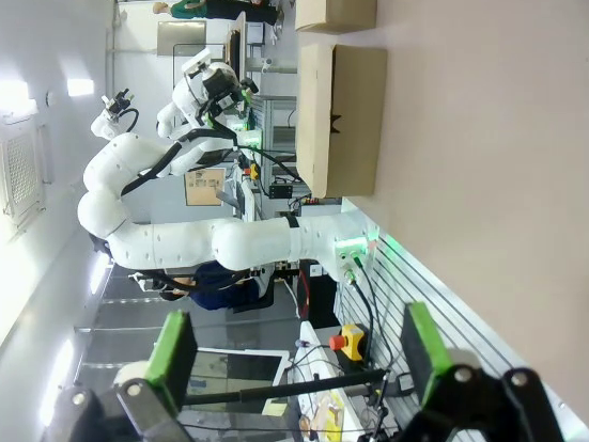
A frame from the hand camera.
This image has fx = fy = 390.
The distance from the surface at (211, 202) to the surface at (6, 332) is 6.8 feet.
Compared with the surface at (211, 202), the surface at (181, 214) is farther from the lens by 8.4 feet.
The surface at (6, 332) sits 7.1 feet from the camera.
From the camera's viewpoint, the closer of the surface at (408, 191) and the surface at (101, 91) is the surface at (408, 191).
